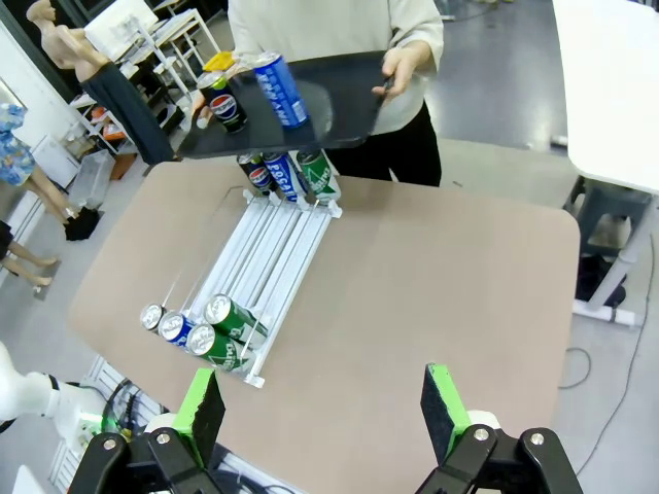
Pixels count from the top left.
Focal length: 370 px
Operator: What is the depth value of the point at <66, 398> (feet)?
Robot: ~2.4 feet
Operator: What is the depth value of the point at <211, 249> (feet)?
Robot: ~2.7 feet
Operator: What is the depth value of the point at <478, 101> (feet)?
Robot: ~6.8 feet
Operator: What is the depth value of the point at <486, 26> (feet)?
Robot: ~8.3 feet
Operator: What is the depth value of the point at <611, 249> (feet)?
Robot: ~4.2 feet
